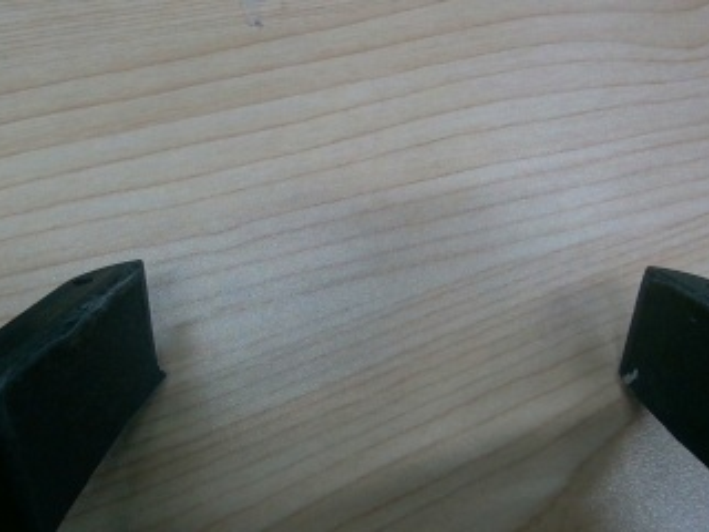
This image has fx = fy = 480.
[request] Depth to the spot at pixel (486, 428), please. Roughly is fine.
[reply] Around 13 cm
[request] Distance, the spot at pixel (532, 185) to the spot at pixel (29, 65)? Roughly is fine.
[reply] Around 18 cm
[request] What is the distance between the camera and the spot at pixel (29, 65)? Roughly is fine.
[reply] Around 17 cm
